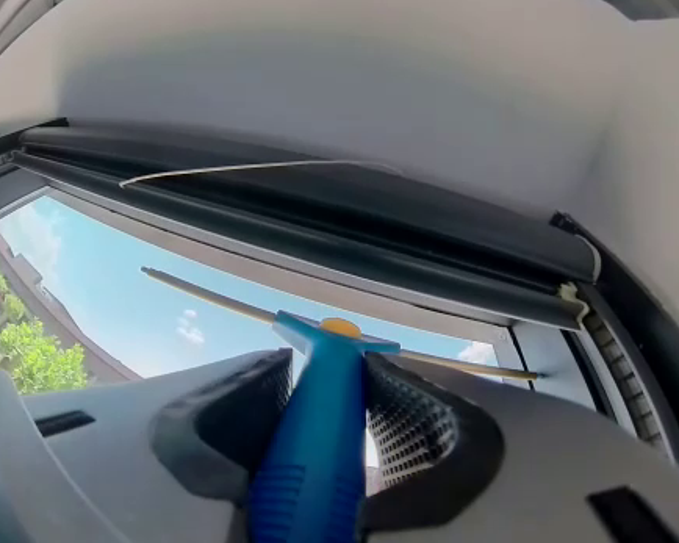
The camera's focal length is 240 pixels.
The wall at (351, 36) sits 15 centimetres from the camera.
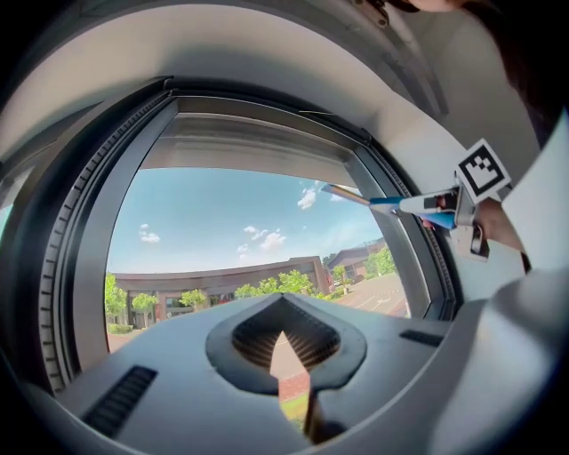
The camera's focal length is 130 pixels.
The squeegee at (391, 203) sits 22 centimetres from the camera.
